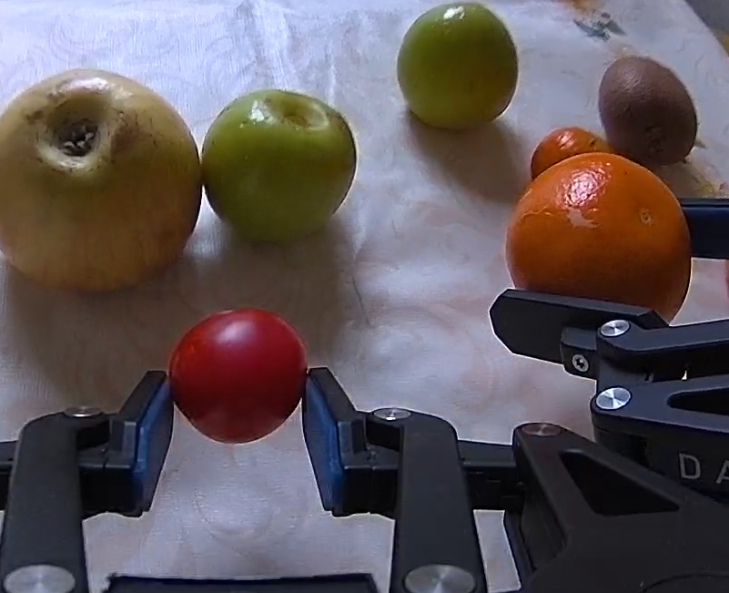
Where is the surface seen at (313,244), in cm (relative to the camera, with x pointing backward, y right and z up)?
(-23.3, -1.7, 1.8)

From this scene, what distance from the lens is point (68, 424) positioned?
0.097 metres

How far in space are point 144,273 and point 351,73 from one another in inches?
5.67

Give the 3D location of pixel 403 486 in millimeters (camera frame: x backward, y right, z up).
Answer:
(-89, 6, -25)

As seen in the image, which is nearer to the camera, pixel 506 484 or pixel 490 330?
pixel 506 484

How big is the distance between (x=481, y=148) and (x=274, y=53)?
0.328ft

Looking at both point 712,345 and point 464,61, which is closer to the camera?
point 712,345

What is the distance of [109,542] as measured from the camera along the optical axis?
0.164 meters

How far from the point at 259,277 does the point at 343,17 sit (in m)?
0.161

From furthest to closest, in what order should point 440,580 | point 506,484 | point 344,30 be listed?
point 344,30
point 506,484
point 440,580

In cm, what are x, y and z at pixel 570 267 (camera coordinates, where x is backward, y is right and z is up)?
(-17.4, 5.4, 0.7)

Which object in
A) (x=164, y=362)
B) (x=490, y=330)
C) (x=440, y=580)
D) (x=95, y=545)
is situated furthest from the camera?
(x=490, y=330)

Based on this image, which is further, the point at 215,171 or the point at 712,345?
the point at 215,171

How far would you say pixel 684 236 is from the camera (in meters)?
0.174

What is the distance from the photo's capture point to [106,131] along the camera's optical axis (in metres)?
0.171

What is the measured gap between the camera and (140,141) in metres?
0.175

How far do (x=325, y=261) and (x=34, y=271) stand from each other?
0.314 ft

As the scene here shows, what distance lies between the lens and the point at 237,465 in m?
0.185

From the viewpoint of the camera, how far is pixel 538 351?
0.175 m

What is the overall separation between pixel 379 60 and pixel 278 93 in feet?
0.333

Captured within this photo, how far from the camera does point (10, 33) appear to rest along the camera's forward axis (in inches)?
10.33

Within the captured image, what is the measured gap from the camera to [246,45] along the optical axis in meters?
0.284

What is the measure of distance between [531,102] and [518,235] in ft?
0.480
